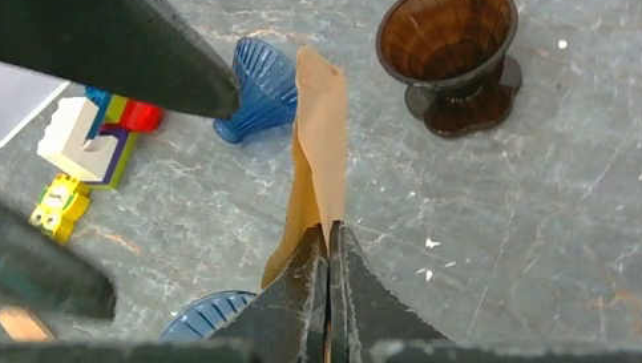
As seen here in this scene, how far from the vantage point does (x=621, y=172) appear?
1.325ft

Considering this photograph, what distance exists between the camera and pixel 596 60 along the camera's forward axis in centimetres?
45.2

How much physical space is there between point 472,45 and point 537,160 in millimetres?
109

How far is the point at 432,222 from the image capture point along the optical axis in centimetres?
44.3

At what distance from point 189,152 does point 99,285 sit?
0.49 m

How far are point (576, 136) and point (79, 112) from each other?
17.73 inches

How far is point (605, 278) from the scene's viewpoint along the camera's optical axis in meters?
0.38

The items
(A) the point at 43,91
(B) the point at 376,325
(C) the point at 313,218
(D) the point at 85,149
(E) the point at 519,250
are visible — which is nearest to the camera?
(B) the point at 376,325

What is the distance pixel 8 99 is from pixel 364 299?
807 mm

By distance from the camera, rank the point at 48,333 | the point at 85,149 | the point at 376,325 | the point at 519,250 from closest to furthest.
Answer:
the point at 376,325
the point at 519,250
the point at 48,333
the point at 85,149

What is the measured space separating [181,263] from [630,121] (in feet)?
1.27

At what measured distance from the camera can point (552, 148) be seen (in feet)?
1.42

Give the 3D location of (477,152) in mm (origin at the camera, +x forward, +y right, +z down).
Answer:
(456, 126, -23)

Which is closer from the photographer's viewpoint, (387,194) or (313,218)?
(313,218)

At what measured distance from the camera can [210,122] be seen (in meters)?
0.59

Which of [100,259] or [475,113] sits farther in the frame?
[100,259]

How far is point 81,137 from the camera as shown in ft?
1.85

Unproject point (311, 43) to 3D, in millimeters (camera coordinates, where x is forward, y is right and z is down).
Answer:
(586, -9, -141)

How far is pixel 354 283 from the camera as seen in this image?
10.3cm

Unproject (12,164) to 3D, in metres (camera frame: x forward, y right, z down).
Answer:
(0.688, -0.365, -0.021)

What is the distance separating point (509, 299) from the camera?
394 mm

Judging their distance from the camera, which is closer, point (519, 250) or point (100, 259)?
point (519, 250)

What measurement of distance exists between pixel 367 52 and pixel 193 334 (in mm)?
341
